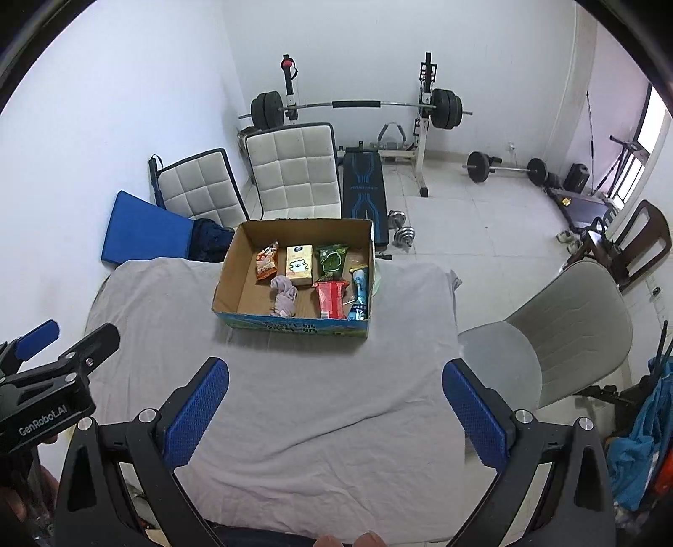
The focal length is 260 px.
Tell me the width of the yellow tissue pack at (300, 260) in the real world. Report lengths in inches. 2.5 in
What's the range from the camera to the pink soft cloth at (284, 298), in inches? 22.2 in
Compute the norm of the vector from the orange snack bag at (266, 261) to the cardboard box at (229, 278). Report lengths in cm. 9.7 cm
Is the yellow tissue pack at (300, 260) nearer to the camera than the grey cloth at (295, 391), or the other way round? the grey cloth
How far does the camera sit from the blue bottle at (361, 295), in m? 0.565 m
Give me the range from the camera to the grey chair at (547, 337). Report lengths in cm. 67.0 cm
